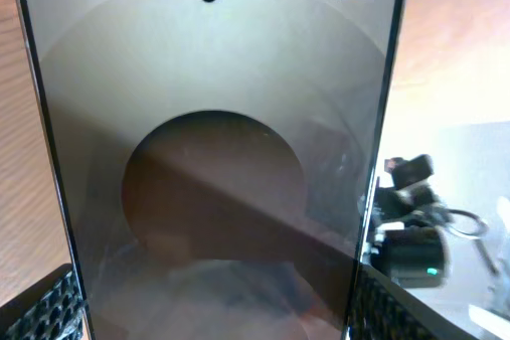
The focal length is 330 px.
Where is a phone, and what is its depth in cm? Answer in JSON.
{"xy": [214, 86], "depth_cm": 7.0}
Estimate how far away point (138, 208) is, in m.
0.08
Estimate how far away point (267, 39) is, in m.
0.07
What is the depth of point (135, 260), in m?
0.09
